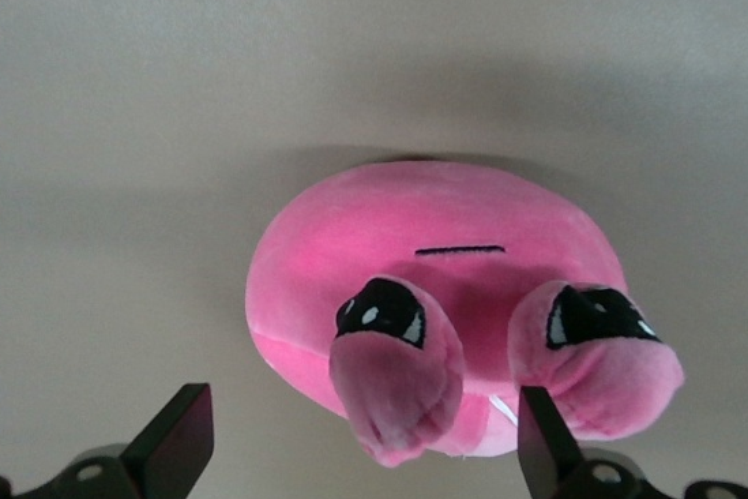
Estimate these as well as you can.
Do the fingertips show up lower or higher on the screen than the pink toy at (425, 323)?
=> Lower.
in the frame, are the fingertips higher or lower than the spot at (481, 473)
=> Higher.
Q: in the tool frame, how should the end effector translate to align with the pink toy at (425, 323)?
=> 19 mm right, then 29 mm up.
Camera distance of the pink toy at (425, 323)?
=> About 164 mm.
